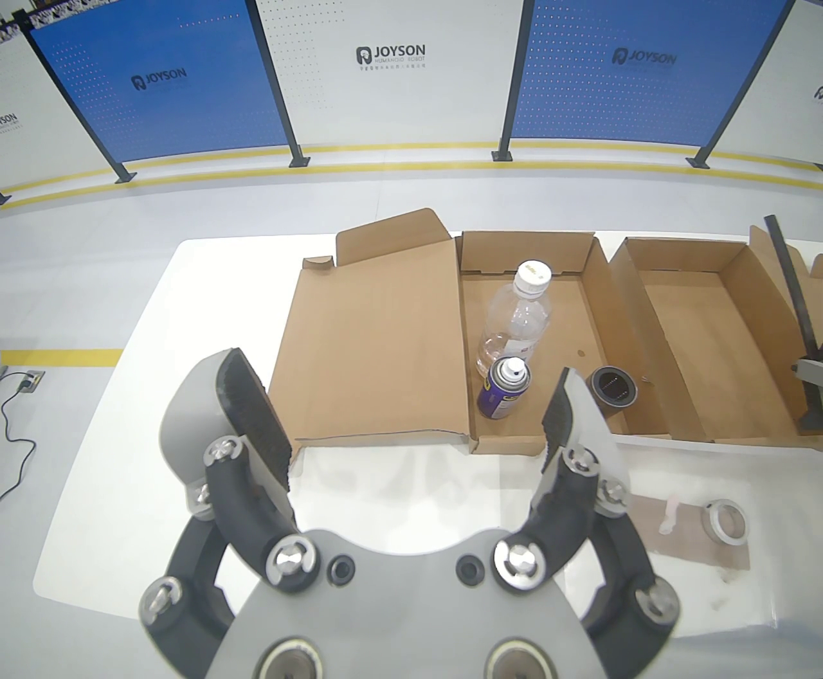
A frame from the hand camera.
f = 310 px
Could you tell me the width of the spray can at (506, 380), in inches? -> About 1.5 inches.
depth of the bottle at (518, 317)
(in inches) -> About 11.9 inches.
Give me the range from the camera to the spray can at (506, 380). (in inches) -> About 12.3 inches.
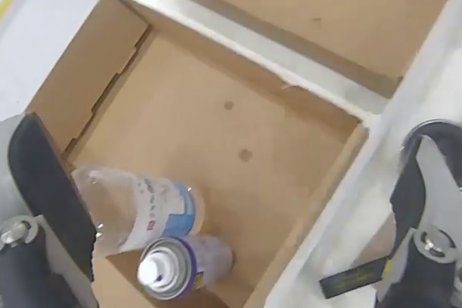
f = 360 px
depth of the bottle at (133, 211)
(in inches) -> About 10.2 inches.
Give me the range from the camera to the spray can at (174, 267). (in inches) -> About 10.1 inches.
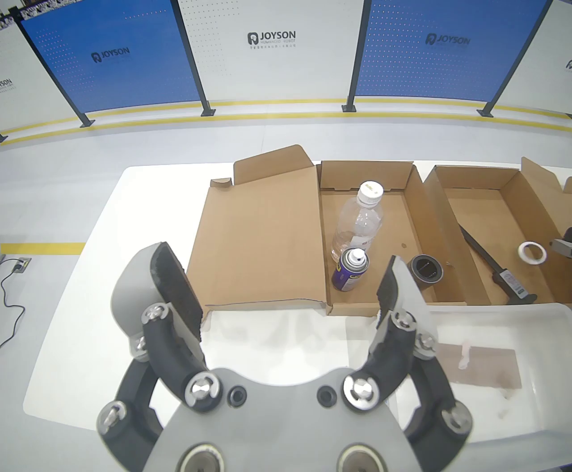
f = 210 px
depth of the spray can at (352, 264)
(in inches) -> About 12.3 inches.
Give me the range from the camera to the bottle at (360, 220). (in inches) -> About 11.9 inches.
